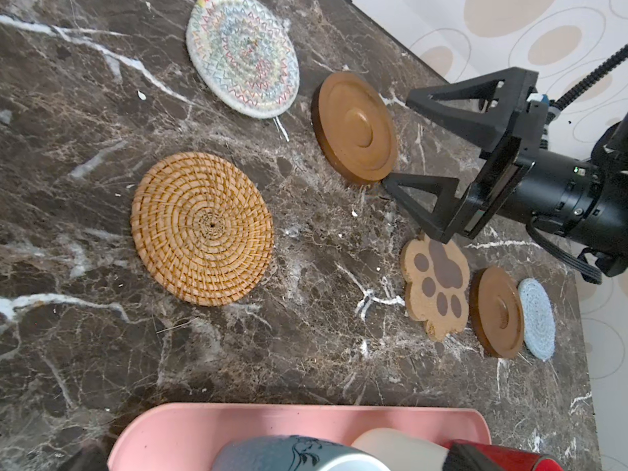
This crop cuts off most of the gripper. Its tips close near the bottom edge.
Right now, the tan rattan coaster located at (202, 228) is 7 inches from the gripper tips.
